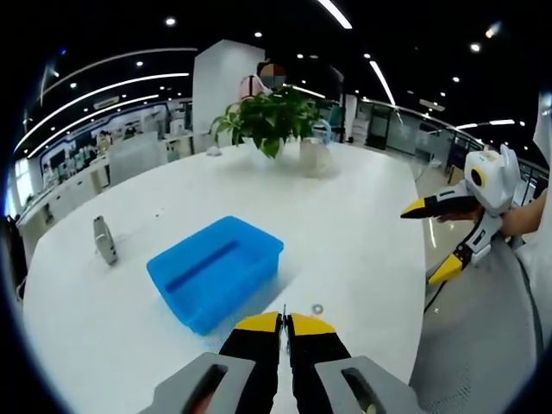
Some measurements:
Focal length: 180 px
Pixel (159, 316) or pixel (216, 267), farther from camera?
The more distant is pixel (216, 267).

What distance is pixel (325, 309) from the camera at?
I'd estimate 22.5cm.

Along the viewing direction, how far away is pixel (369, 177)?
Depth: 70.7cm.

Tell me how far into the scene pixel (246, 236) sits, measured from the camera.
It's 29.3cm away.

Depth-wise, which is further back, pixel (222, 198) or pixel (215, 234)?
That's pixel (222, 198).

